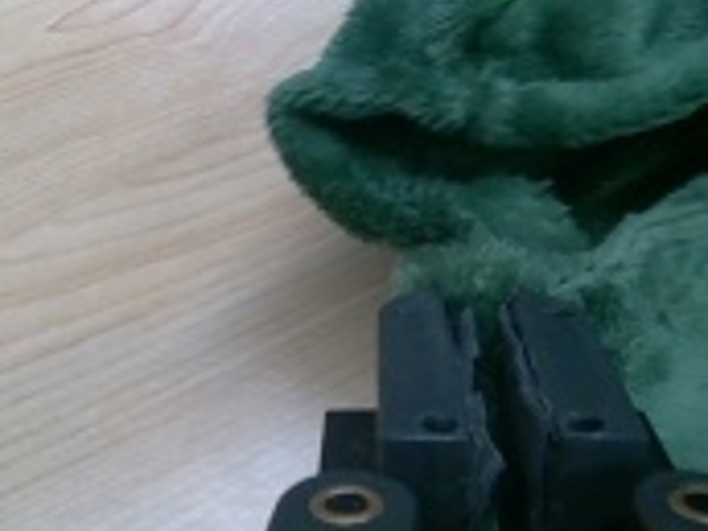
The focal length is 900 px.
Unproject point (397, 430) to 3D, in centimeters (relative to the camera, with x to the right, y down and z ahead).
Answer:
(0.4, 1.4, 7.6)

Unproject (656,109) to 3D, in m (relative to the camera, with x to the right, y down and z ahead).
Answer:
(0.046, -0.024, 0.136)

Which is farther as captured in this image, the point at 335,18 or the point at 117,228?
the point at 335,18

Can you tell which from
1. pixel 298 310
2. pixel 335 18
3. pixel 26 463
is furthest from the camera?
pixel 335 18

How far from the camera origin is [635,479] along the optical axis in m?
0.074

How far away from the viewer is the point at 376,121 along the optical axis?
0.136m

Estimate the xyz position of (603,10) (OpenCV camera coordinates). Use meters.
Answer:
(0.039, -0.040, 0.142)

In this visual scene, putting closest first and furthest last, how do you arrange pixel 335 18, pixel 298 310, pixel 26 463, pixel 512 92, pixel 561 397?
pixel 561 397 < pixel 512 92 < pixel 26 463 < pixel 298 310 < pixel 335 18

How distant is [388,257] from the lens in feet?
0.628

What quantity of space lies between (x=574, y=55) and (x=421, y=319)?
0.228ft

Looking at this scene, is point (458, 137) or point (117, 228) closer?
point (458, 137)

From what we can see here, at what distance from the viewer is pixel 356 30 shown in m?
0.147

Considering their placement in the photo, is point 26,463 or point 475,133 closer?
point 475,133

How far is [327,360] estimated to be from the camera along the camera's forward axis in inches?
7.03

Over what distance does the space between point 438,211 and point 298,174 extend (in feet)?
0.071

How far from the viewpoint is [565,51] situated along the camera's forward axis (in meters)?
0.142

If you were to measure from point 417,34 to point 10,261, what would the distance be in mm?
96

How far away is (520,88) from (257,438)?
81 mm

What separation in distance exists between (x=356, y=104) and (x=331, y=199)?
1.5 cm

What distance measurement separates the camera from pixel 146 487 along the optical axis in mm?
162

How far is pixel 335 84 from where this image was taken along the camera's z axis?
0.133m

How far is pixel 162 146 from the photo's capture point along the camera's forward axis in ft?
0.658
